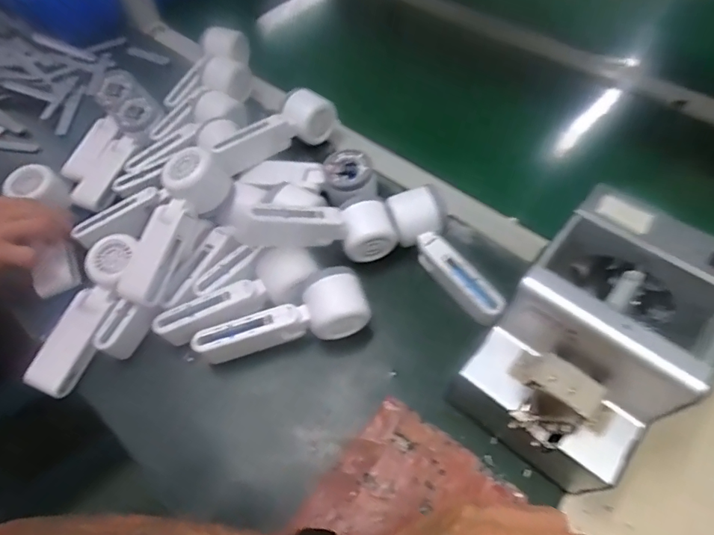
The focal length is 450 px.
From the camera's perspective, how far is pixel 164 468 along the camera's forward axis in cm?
38.8

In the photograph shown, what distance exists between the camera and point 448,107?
3.529ft

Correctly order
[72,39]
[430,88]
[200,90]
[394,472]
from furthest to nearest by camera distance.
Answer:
1. [430,88]
2. [72,39]
3. [200,90]
4. [394,472]

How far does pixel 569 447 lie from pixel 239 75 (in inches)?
22.15

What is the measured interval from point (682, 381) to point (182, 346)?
0.411m

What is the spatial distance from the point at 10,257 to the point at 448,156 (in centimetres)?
97.0

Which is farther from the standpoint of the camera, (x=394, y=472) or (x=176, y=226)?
(x=176, y=226)

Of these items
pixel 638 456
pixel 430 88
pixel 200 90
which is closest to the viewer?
pixel 638 456

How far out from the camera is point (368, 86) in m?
1.001

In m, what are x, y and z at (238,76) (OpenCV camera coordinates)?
(-0.159, -0.254, 0.589)

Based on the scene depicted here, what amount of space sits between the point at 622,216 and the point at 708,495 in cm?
24.5

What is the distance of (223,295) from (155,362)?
9.7 cm

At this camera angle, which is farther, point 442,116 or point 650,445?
point 442,116

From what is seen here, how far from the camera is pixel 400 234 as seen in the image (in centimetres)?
47.3

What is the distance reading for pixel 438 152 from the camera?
3.767 feet

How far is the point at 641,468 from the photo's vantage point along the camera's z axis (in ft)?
1.267

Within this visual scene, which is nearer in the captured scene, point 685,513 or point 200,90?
point 685,513

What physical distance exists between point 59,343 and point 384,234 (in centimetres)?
33.5

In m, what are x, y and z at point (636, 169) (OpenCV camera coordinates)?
(0.811, -0.284, 1.318)

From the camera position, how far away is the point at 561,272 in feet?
1.305

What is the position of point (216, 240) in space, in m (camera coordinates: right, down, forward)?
(-0.149, -0.029, 0.468)

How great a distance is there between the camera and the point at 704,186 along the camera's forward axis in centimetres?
123.0

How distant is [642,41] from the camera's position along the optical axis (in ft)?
3.854
